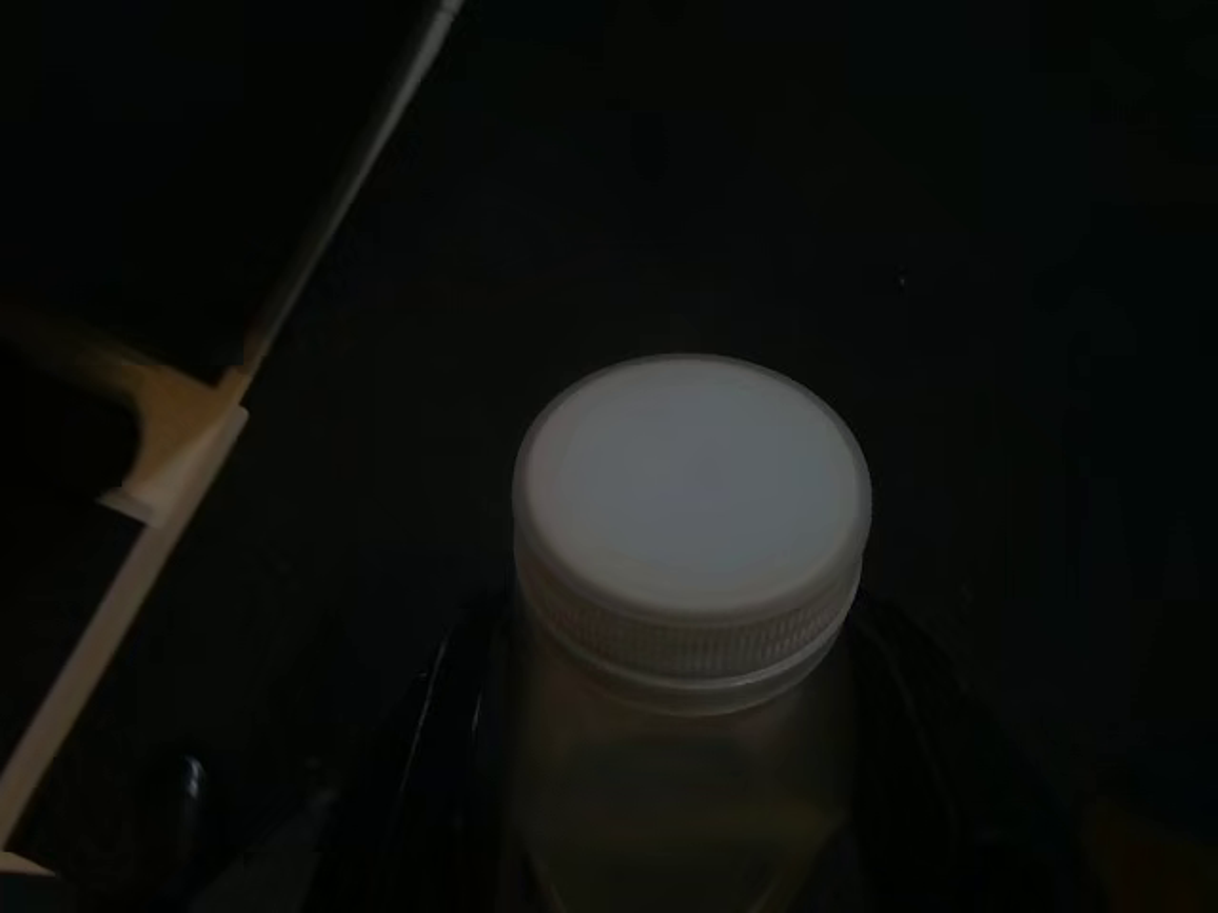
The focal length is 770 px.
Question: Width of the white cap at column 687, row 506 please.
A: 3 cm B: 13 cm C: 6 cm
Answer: A

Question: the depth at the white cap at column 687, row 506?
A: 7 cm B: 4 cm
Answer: A

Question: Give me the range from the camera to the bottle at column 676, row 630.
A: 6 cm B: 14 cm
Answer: A

